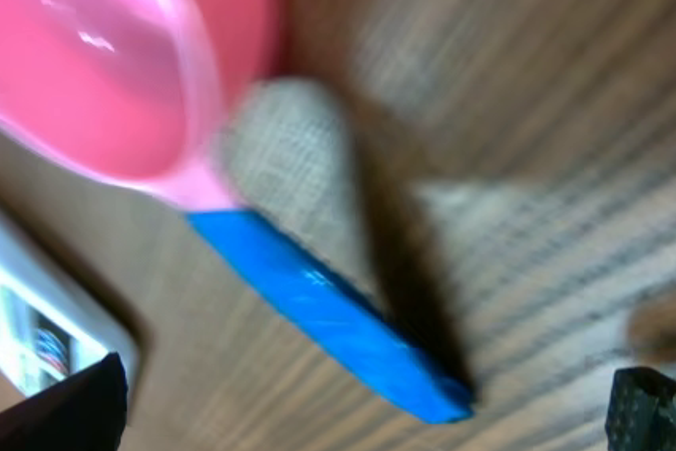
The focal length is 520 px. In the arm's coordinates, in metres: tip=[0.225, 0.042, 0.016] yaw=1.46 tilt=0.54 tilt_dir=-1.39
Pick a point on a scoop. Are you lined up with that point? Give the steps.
Scoop: pixel (86, 24)
Spot straight below the gripper: (443, 290)
Error right in the image ≈ -0.079 m
Error up in the image ≈ 0.054 m
Image right, in the arm's axes = (cos(yaw), sin(yaw)) = (cos(1.46), sin(1.46)) = (0.111, 0.994)
Image up, in the arm's axes = (-sin(yaw), cos(yaw)) = (-0.994, 0.111)
Move = error right × image right + error up × image up = -0.079 × (0.111, 0.994) + 0.054 × (-0.994, 0.111) = (-0.062, -0.073) m
Target = tip + move = (0.225, 0.042) + (-0.062, -0.073) = (0.163, -0.031) m
Length of the move = √((-0.062)² + (-0.073)²) = 0.096 m
Lined up (within 0.02 m)? 0.096 ≥ 0.02, so no
